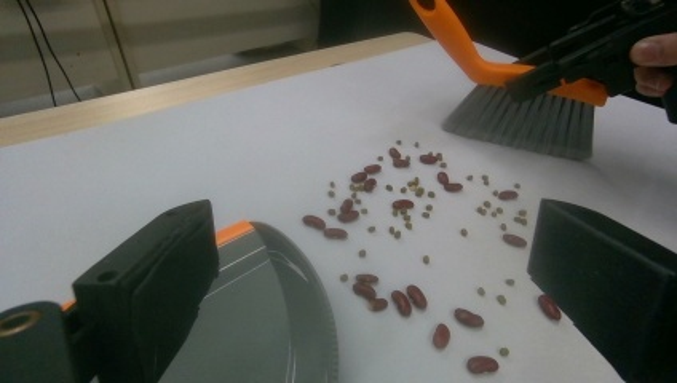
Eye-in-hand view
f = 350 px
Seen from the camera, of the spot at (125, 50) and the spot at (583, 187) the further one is the spot at (125, 50).
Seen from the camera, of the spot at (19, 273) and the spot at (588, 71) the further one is the spot at (588, 71).
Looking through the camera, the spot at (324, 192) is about 27.6 cm away.
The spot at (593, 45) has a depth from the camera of 26.9 cm.
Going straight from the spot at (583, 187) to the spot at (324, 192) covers 23.5 cm.
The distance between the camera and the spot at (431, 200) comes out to 28.0 cm.
